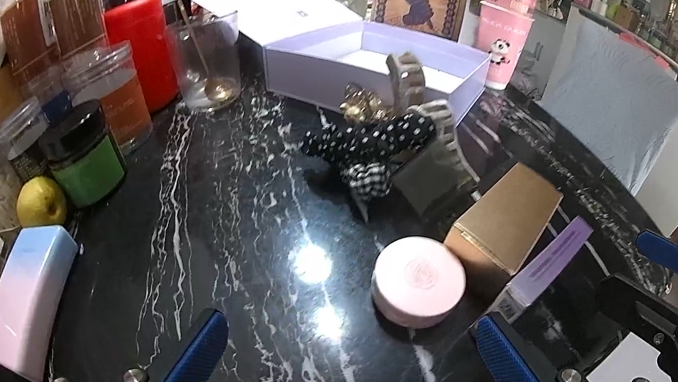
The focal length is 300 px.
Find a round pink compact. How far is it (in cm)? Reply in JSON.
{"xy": [417, 278], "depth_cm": 15.3}
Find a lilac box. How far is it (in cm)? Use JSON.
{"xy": [319, 47], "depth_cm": 37.6}
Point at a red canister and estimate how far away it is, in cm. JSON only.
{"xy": [138, 20], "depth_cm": 21.9}
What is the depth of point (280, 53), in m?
0.295
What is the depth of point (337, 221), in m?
0.207
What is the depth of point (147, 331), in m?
0.143
